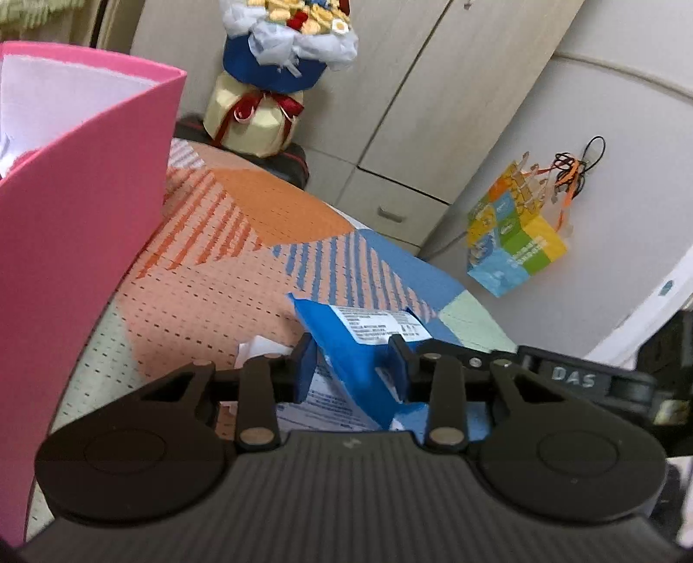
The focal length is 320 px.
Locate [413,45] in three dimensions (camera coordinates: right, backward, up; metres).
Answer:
(0.153, -0.640, 0.540)

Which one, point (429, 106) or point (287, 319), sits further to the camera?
point (429, 106)

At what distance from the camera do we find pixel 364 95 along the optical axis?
0.723m

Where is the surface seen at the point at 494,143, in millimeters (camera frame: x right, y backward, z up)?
(430, -849, 369)

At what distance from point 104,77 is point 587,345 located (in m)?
0.698

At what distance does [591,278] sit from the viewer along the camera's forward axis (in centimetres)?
47.9

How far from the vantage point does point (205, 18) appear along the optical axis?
0.523m

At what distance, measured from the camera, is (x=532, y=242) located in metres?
0.537

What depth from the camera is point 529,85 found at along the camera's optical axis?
716mm

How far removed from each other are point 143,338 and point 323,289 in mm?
134

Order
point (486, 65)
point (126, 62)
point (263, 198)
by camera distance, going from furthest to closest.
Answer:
point (486, 65)
point (263, 198)
point (126, 62)

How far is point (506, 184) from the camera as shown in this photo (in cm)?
66.5

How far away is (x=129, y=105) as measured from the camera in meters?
0.094

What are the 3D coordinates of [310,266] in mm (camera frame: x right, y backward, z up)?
(-31, -254, 1)

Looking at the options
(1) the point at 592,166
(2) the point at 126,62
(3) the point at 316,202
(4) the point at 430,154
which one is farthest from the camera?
(4) the point at 430,154

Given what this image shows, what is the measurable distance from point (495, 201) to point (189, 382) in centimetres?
72.8

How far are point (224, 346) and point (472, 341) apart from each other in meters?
0.222

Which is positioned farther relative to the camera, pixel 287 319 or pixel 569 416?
pixel 287 319

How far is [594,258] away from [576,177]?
178mm

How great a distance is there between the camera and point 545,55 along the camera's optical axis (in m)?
0.647

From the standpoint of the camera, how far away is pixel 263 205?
0.286 metres

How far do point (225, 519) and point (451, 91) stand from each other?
90.2 cm

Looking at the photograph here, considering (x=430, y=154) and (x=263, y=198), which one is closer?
(x=263, y=198)
